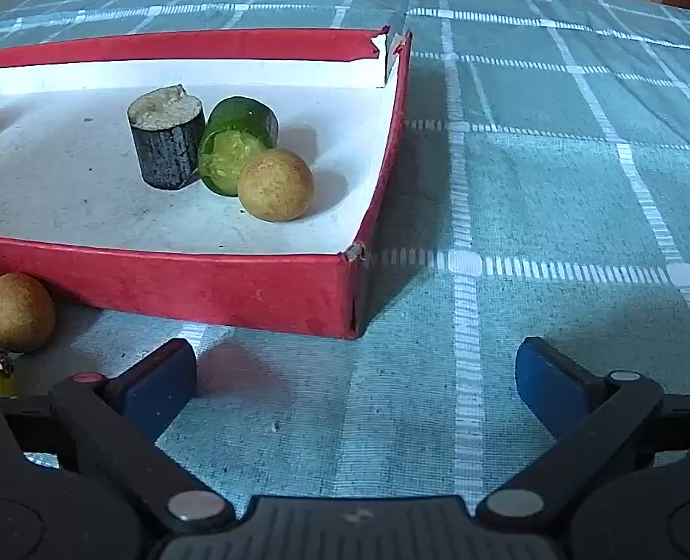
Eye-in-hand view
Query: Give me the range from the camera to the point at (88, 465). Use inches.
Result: Approximately 3.0 inches.
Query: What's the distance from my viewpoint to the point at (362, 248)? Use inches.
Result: Looks like 5.9 inches.
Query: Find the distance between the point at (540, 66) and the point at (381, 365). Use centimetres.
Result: It comes to 27.4 centimetres.
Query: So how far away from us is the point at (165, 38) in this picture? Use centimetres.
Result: The camera is 29.3 centimetres from the point at (165, 38).
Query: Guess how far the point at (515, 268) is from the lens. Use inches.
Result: That's 7.6 inches.
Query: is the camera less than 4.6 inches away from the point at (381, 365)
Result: nope
